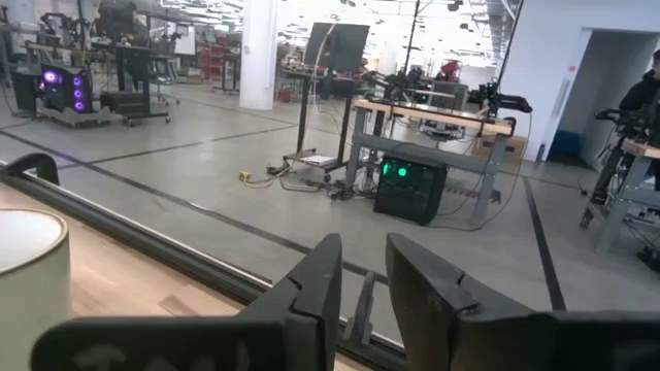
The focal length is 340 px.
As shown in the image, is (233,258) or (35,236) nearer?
(35,236)

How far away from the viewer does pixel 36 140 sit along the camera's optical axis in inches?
132.22

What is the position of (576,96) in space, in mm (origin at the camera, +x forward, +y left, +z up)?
(5450, -4044, 1492)

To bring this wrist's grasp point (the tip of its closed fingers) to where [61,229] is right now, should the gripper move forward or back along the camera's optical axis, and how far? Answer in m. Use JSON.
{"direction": "forward", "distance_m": 0.112}

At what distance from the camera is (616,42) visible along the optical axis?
4840 mm

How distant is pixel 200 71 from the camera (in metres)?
5.307

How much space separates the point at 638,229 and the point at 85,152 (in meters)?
4.912

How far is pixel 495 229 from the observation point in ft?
8.874

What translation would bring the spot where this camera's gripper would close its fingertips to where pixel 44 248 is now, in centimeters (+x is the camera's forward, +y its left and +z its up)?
(8.7, 18.0, -1.8)

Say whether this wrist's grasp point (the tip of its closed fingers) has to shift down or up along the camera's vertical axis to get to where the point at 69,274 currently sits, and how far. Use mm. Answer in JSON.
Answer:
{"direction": "down", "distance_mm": 41}

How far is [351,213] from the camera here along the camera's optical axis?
106.37 inches

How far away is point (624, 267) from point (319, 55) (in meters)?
2.877

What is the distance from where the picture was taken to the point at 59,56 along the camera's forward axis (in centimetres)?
384.3

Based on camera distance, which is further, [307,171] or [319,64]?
[307,171]

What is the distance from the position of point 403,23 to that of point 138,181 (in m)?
3.578

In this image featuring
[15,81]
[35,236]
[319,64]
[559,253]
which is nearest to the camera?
[35,236]

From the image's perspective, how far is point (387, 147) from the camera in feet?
9.106

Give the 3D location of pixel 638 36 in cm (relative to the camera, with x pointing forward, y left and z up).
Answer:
(448.0, -414.7, 202.8)

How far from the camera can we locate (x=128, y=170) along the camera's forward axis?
2926mm

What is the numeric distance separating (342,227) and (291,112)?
12.481 feet

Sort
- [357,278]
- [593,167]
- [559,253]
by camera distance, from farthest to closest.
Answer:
1. [593,167]
2. [559,253]
3. [357,278]

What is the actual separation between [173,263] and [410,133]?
3058mm

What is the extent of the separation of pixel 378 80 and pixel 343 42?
1.503 ft

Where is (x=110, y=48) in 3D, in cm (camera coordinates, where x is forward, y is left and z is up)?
(386.2, 256.3, 161.0)

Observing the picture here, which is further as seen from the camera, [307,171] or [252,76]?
[252,76]

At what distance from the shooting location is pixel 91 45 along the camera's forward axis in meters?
3.843

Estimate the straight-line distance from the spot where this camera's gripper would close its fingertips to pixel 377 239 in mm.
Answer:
2287
